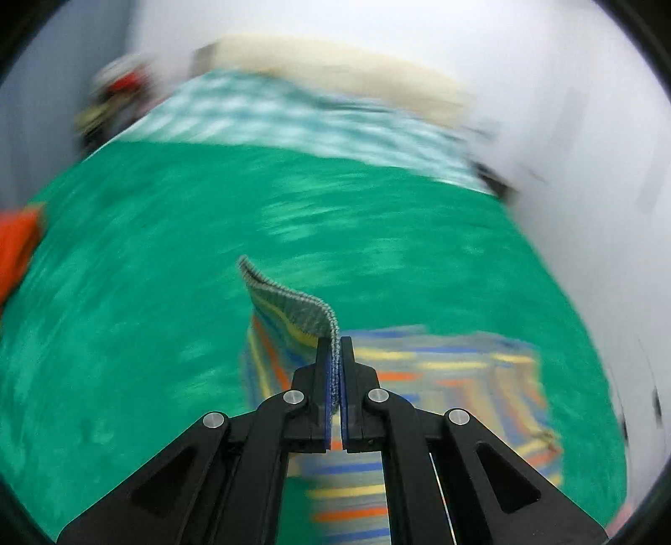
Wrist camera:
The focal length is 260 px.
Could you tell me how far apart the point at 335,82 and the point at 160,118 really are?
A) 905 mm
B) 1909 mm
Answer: A) 905 mm
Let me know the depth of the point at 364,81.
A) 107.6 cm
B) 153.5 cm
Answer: A) 107.6 cm
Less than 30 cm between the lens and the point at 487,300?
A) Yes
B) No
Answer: B) No
